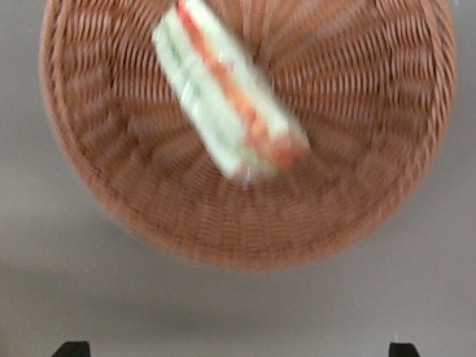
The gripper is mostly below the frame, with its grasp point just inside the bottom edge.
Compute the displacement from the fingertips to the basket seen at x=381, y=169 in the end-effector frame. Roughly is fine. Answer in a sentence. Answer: Go 9 cm right, 3 cm up and 25 cm forward.
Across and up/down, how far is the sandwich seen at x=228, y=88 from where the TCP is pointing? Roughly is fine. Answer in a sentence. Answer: It needs 2 cm left and 9 cm up.
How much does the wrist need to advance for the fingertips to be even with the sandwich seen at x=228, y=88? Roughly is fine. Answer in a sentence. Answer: That'd be 16 cm.
